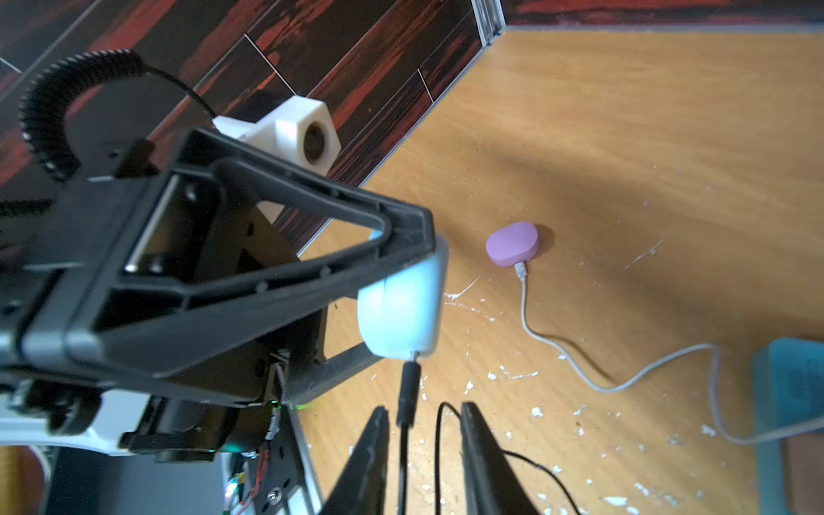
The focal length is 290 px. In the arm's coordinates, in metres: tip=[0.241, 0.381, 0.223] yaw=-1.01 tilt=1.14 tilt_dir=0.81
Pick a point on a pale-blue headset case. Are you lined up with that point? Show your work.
Pale-blue headset case: at (401, 307)
Where the gripper would land if lowered straight down: (533, 454)
Gap right in the image ≈ 0.008 m (measured parallel to the ground, though from here the point appears left of the landing spot)
Gap up in the image ≈ 0.024 m
Image right, in the arm's axes = (cos(yaw), sin(yaw)) = (cos(-1.01), sin(-1.01)) = (0.532, -0.847)
Image up, in the arm's axes = (-sin(yaw), cos(yaw)) = (0.847, 0.532)
Move = gap right × image right + gap up × image up = 0.008 × (0.532, -0.847) + 0.024 × (0.847, 0.532) = (0.025, 0.006) m
Goal = tip + move = (0.241, 0.381) + (0.025, 0.006) = (0.266, 0.387) m
Length of the move = √(0.025² + 0.006²) = 0.026 m
Lined up (within 0.02 m)? 0.026 ≥ 0.02, so no
